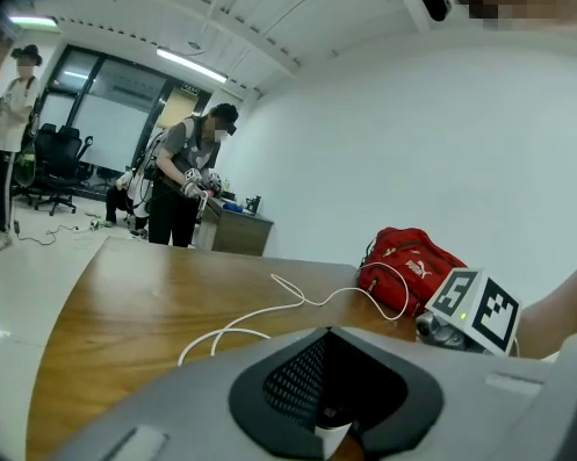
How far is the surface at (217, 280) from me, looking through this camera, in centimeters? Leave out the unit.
35.6
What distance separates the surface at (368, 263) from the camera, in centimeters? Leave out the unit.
62.4
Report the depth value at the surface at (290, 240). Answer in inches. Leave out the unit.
56.0
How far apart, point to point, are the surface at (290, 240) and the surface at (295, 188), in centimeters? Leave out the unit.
45.4
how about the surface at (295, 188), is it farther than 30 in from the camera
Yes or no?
Yes
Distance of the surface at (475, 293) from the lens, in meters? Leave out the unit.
0.093
